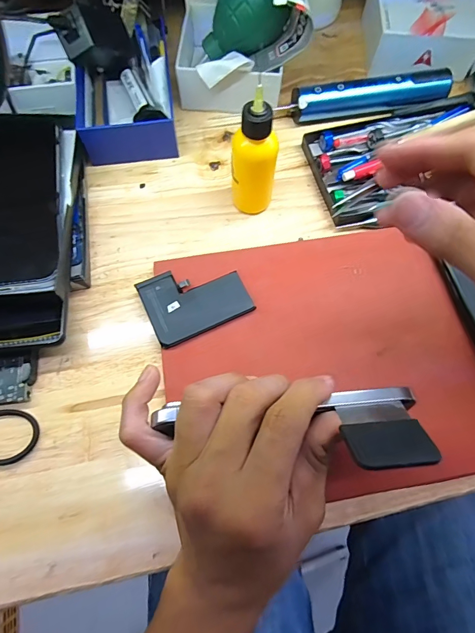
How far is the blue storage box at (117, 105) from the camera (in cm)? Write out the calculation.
Endpoints: (160, 20), (160, 160)
Actual size ~ 13.4 cm
Apparent size = 160 - 20 = 140 px
Focal length ~ 380 px
Distance from the camera = focal length * actual size / apparent size = 380 * 13.4 / 140 = 36.4 cm
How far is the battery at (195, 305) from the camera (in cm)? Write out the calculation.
Endpoints: (148, 318), (240, 278)
Actual size ~ 7.8 cm
Apparent size = sqrt((240 - 148)**2 + (318 - 278)**2) = 100 px
Distance from the camera = focal length * actual size / apparent size = 380 * 7.8 / 100 = 29.6 cm
